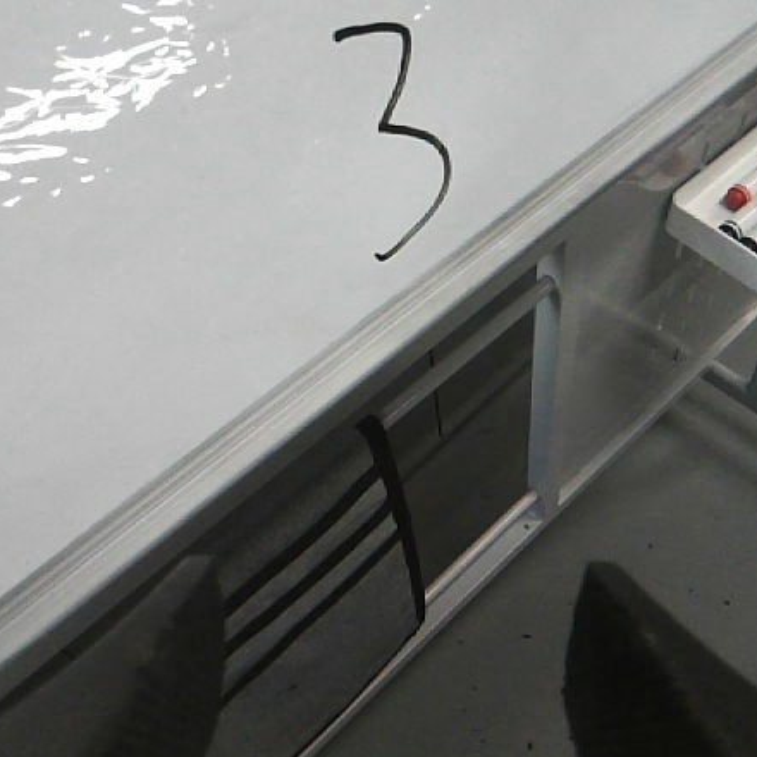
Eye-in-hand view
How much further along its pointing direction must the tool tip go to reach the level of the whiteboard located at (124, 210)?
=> 18.3 centimetres
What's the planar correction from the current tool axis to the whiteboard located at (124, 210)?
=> 8.6 centimetres left, 2.6 centimetres up
